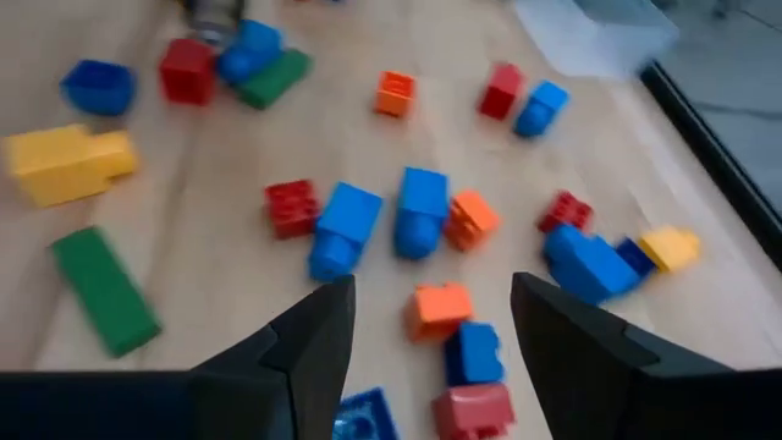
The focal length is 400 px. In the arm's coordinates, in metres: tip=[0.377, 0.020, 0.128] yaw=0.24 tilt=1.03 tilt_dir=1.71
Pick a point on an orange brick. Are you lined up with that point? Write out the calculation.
Orange brick: at (441, 304)
Spot straight below the gripper: (377, 394)
Error right in the picture ≈ 0.034 m
Error up in the picture ≈ 0.047 m
Picture right, in the arm's axes = (cos(yaw), sin(yaw)) = (cos(0.24), sin(0.24)) = (0.971, 0.238)
Picture up, in the arm's axes = (-sin(yaw), cos(yaw)) = (-0.238, 0.971)
Move = error right * picture right + error up * picture up = 0.034 * (0.971, 0.238) + 0.047 * (-0.238, 0.971) = (0.022, 0.054) m
Target = tip + move = (0.377, 0.020) + (0.022, 0.054) = (0.399, 0.074) m
Length of the move = sqrt(0.022^2 + 0.054^2) = 0.058 m
Lined up (within 0.02 m)? 0.058 >= 0.02, so no
